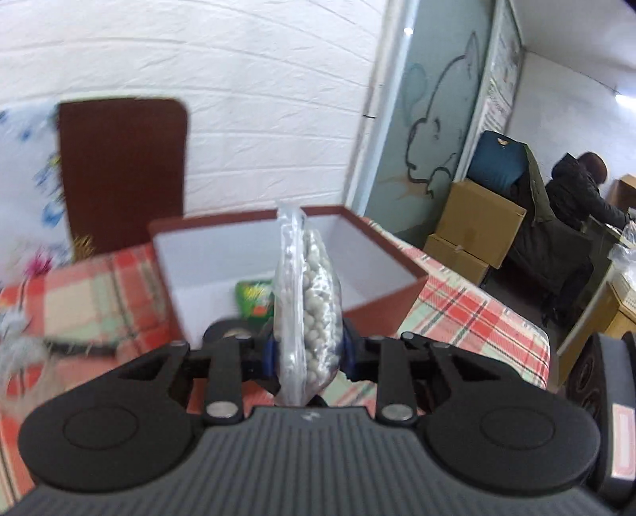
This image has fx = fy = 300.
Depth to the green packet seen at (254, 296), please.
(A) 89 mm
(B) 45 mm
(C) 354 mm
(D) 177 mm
(C)
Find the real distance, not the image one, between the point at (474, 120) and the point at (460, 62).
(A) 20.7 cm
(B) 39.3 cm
(B)
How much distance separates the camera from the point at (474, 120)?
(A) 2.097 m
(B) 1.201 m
(B)
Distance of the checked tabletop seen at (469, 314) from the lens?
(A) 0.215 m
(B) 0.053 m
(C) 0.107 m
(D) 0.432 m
(D)
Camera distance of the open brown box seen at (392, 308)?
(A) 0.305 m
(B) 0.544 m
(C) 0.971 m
(A)
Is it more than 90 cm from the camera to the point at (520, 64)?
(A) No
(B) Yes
(B)
